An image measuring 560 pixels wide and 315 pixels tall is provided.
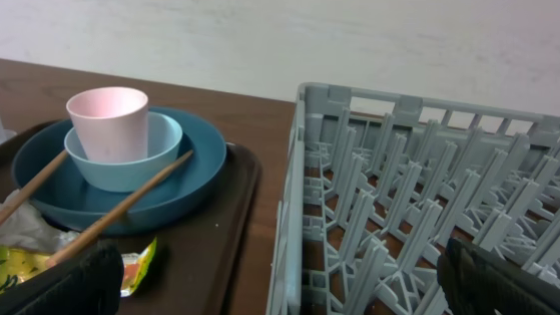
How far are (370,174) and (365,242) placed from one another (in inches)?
5.24

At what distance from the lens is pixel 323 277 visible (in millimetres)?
270

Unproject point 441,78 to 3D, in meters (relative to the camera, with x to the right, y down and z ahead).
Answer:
(0.278, -0.136, 0.559)

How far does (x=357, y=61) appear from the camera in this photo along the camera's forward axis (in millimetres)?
559

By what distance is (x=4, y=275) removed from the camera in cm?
23.8

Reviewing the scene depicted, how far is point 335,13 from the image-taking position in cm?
52.2

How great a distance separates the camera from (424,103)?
1.386ft

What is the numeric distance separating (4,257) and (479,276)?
1.005 ft

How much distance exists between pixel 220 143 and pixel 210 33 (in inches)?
11.16

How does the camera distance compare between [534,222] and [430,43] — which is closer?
[534,222]

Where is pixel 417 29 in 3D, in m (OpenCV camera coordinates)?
(0.222, -0.207, 0.521)

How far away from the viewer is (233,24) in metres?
0.547

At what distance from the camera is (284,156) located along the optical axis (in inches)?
17.80

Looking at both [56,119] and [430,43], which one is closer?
[56,119]

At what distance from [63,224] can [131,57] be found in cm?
41.8

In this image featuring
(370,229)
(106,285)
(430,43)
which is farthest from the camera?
(430,43)

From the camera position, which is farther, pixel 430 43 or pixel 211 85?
pixel 211 85

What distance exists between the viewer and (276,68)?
581mm

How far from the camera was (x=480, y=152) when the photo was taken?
17.33 inches

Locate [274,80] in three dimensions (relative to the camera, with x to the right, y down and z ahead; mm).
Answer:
(-10, -141, 593)

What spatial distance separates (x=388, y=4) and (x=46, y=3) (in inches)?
23.27

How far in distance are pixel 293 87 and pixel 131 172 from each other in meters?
0.357

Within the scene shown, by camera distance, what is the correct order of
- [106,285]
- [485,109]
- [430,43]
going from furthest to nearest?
[430,43], [485,109], [106,285]
